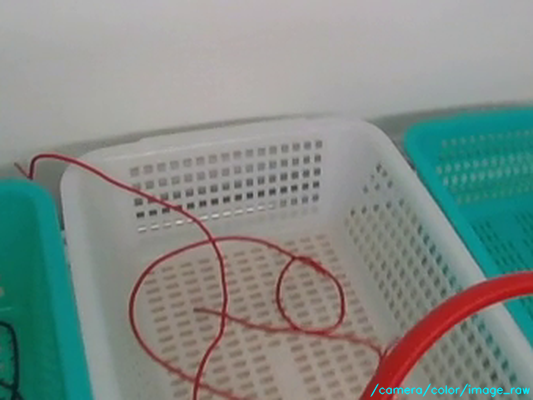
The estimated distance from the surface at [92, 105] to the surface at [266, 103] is 0.161 m.
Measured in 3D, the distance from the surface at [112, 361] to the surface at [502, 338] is 0.250 m.
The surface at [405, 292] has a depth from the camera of 0.489 m.
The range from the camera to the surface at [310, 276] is 0.536 m.
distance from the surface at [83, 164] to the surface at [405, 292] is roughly 0.266 m
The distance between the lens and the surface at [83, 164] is 0.469 m.
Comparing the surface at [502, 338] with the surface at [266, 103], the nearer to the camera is the surface at [502, 338].
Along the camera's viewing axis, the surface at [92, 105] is 0.558 m out.
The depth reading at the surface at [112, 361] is 0.369 m.
